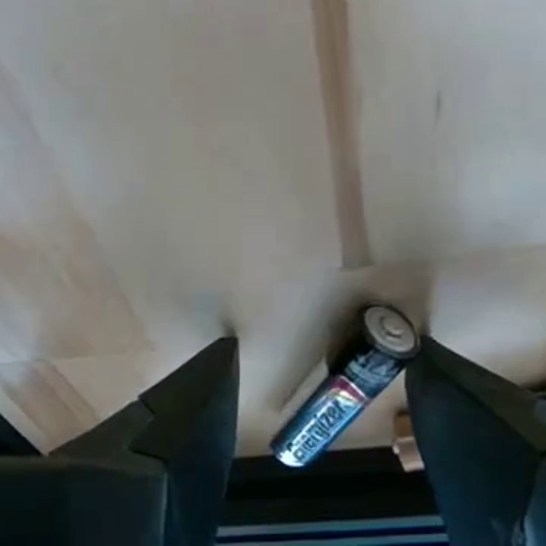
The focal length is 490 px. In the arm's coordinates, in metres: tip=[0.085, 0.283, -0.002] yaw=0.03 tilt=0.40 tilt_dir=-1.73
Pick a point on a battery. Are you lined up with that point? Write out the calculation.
Battery: at (379, 348)
Going straight down, the gripper lands at: (322, 358)
Error right in the image ~ 0.010 m
Error up in the image ~ 0.013 m
Image right, in the arm's axes = (cos(yaw), sin(yaw)) = (cos(0.03), sin(0.03)) = (1.000, 0.030)
Image up, in the arm's axes = (-sin(yaw), cos(yaw)) = (-0.030, 1.000)
Move = error right * image right + error up * image up = 0.010 * (1.000, 0.030) + 0.013 * (-0.030, 1.000) = (0.010, 0.013) m
New position = tip + move = (0.085, 0.283) + (0.010, 0.013) = (0.095, 0.296) m
Distance to move = sqrt(0.010**2 + 0.013**2) = 0.016 m
Lined up (within 0.02 m)? 0.016 < 0.02, so yes
